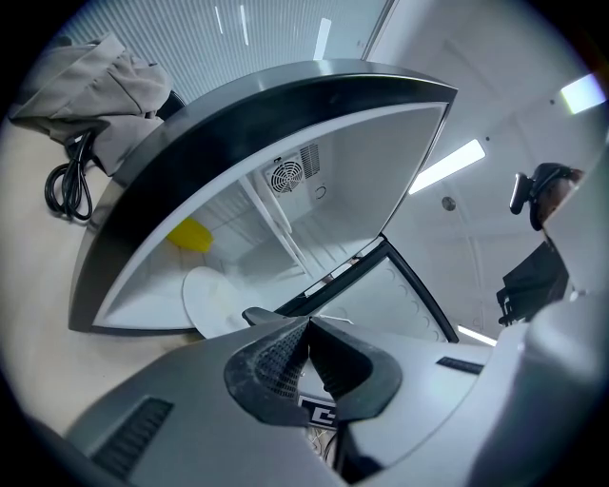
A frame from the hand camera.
How far do you reckon the spot at pixel column 350, row 248 is from the spot at pixel column 324, row 161, in millimeters? Answer in JSON.

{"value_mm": 248}

What's the distance to the spot at pixel column 350, row 248 from the camera position, in millimeters? Answer in JSON.

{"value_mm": 402}

What depth would a depth sensor at the camera report for the spot at pixel column 176, row 239, in millimeters? Answer in JSON.

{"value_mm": 185}

Find the depth of the spot at pixel column 324, row 161. (in millimeters) Answer in JSON.

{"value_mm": 334}

Which one's nearer, the spot at pixel column 362, row 160 or the spot at pixel column 227, row 260? Answer in JSON.

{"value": "spot at pixel column 362, row 160"}

What distance is the spot at pixel column 350, row 160 from the camera at, in millimeters? Answer in JSON.

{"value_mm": 291}

Measure the straight-line distance from the spot at pixel column 176, row 239 to the spot at pixel column 362, row 160. (in millimeters) Answer in JSON.

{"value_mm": 373}

